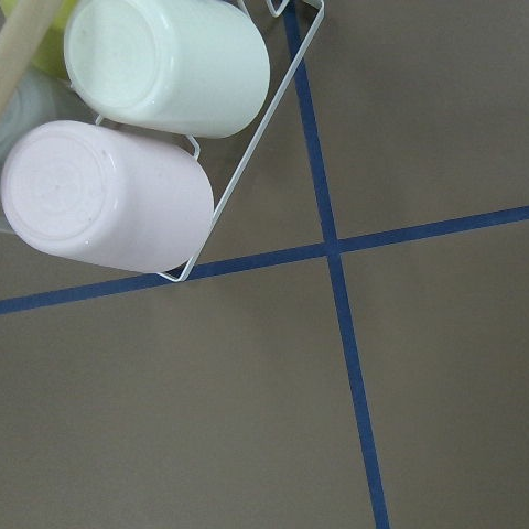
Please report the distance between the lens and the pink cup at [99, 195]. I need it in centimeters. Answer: Its depth is about 21.2 centimeters.
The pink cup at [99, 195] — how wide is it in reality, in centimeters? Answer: Close to 5.9 centimeters.
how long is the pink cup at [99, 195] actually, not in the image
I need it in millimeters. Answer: Maybe 100 millimeters.
